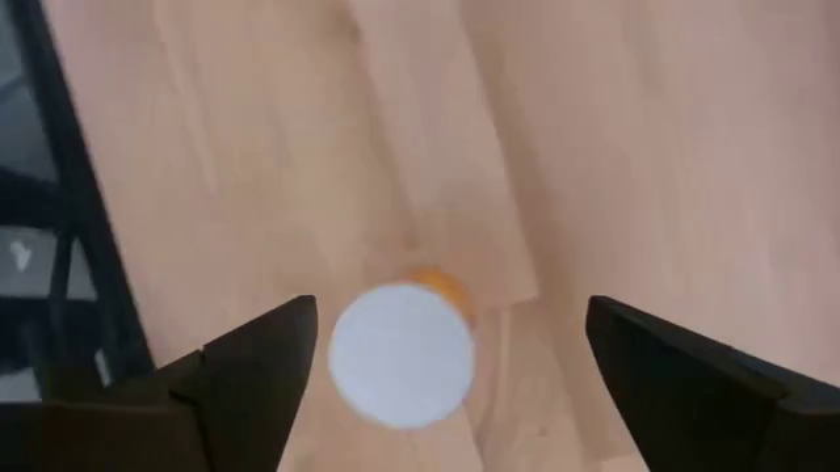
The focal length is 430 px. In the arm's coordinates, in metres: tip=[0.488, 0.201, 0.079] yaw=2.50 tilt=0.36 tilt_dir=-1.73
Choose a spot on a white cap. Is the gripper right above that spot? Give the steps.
White cap: pixel (399, 354)
Where the gripper would land: (462, 298)
Error right in the image ≈ -0.018 m
Error up in the image ≈ -0.017 m
Image right, in the arm's axes = (cos(yaw), sin(yaw)) = (cos(2.50), sin(2.50)) = (-0.801, 0.598)
Image up, in the arm's axes = (-sin(yaw), cos(yaw)) = (-0.598, -0.801)
Move = error right * image right + error up * image up = -0.018 * (-0.801, 0.598) + (-0.017) * (-0.598, -0.801) = (0.025, 0.003) m
New position = tip + move = (0.488, 0.201) + (0.025, 0.003) = (0.513, 0.204) m
Distance to move = sqrt(0.025^2 + 0.003^2) = 0.025 m
Lined up (within 0.02 m)? 0.025 >= 0.02, so no
